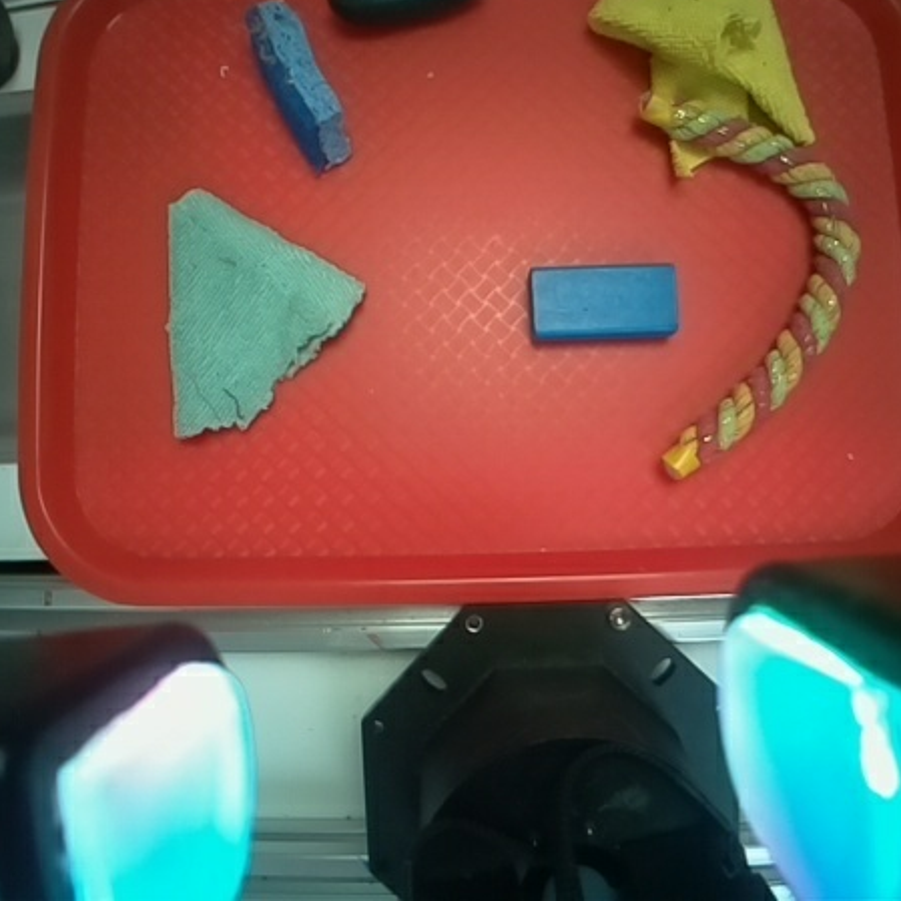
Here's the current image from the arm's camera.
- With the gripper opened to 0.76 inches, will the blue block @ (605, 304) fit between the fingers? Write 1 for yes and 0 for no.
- 0
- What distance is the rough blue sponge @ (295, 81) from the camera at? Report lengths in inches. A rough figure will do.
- 11 inches
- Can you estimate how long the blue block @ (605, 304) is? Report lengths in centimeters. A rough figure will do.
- 6 centimeters
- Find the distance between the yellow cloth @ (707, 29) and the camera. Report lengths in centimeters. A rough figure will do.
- 26 centimeters
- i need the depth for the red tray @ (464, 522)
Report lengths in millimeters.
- 288 millimeters
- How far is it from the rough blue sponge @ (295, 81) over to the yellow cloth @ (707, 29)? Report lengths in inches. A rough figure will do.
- 7 inches
